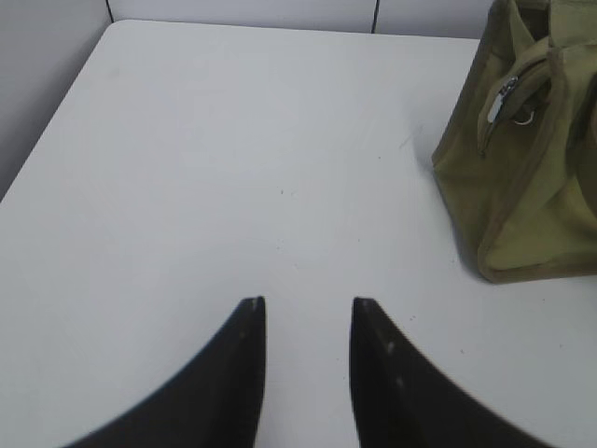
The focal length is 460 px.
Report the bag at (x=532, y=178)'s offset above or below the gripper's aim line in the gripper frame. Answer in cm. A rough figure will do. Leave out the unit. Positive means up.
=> -3
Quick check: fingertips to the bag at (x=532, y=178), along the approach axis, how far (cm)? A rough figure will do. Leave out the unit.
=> 23
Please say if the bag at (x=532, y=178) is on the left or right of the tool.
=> right
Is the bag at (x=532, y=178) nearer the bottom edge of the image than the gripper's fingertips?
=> no
